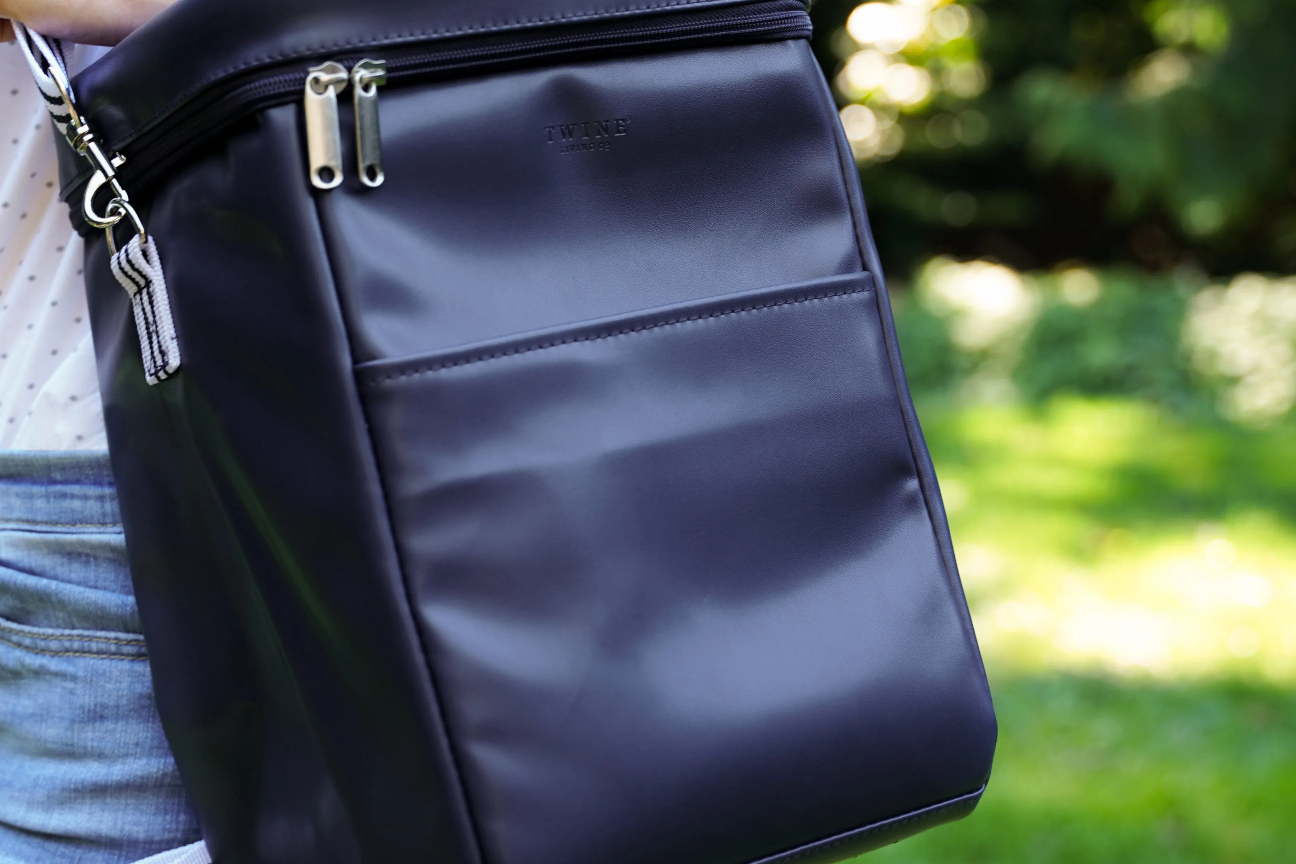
the navy cooler bag near (x=513, y=439) to the bag side seam near (x=406, y=600) dist	7.1 cm
distance from the bag zipper near (x=432, y=66) to the bag top flap near (x=423, y=4)	2.3 cm
